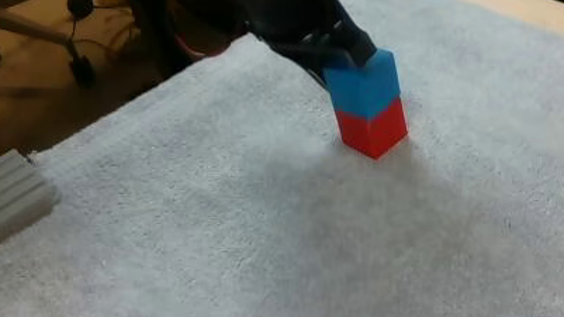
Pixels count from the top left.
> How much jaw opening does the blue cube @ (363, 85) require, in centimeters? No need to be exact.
Something like 5 cm.
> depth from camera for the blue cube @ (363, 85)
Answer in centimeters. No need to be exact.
I'd say 63 cm.
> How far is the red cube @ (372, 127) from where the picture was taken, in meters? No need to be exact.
The camera is 0.66 m from the red cube @ (372, 127).
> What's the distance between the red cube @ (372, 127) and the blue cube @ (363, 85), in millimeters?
Estimated: 40 mm.
